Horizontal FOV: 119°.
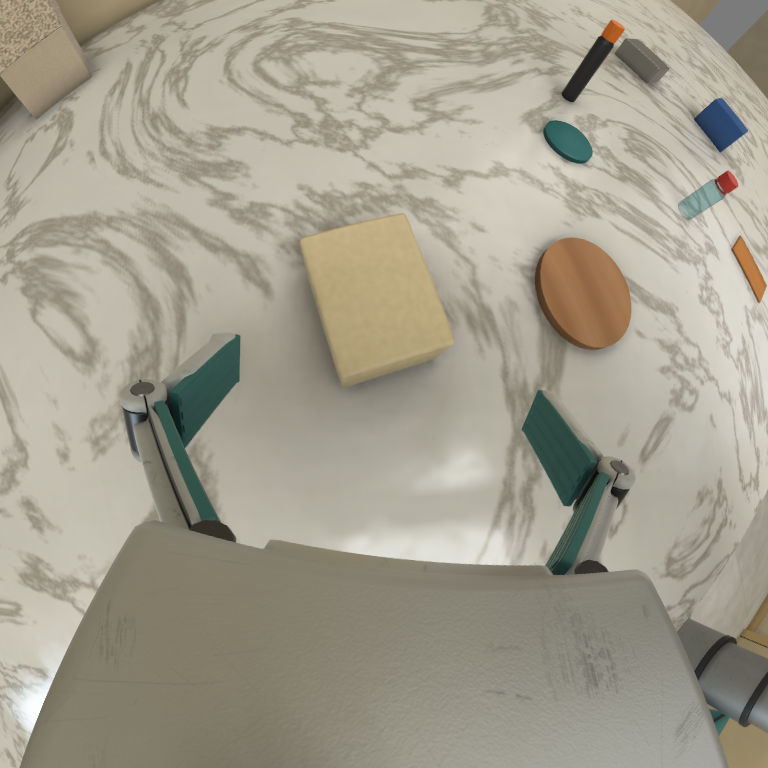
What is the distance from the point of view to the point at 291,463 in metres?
0.241

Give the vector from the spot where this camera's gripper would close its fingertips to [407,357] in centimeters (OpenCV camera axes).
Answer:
(1.1, -1.5, 3.5)

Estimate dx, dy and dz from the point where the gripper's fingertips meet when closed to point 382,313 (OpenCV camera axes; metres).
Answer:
(-0.004, -0.040, 0.036)

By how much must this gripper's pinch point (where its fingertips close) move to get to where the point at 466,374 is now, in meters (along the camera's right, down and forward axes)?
(0.057, -0.007, 0.088)

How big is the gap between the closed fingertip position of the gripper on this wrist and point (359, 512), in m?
0.113

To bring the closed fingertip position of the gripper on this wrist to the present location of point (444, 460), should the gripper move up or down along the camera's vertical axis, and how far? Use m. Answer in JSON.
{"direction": "down", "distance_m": 0.053}

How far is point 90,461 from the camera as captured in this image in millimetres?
222

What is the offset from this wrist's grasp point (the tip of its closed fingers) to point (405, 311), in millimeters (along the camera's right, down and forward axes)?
(10, -42, 37)

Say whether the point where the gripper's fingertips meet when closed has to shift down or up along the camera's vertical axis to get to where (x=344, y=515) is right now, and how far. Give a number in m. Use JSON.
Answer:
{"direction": "down", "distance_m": 0.090}

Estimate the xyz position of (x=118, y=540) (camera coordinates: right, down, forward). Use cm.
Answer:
(-20.7, 12.2, 21.7)

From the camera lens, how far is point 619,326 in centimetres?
27.1

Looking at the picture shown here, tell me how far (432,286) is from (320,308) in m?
0.067

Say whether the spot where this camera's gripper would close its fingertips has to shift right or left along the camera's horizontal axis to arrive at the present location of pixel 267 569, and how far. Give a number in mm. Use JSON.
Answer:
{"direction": "left", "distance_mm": 19}

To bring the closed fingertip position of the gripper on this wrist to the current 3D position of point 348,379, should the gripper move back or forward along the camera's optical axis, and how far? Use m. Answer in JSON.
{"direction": "forward", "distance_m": 0.041}

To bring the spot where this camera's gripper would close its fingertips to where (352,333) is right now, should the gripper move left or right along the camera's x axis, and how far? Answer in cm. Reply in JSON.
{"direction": "left", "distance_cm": 2.0}

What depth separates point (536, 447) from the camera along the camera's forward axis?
163 mm

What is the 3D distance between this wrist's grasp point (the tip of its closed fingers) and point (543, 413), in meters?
0.075

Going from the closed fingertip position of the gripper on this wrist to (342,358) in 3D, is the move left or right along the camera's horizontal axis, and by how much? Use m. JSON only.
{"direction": "left", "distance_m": 0.026}

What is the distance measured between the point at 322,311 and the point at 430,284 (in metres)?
0.066

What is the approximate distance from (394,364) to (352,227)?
0.089m
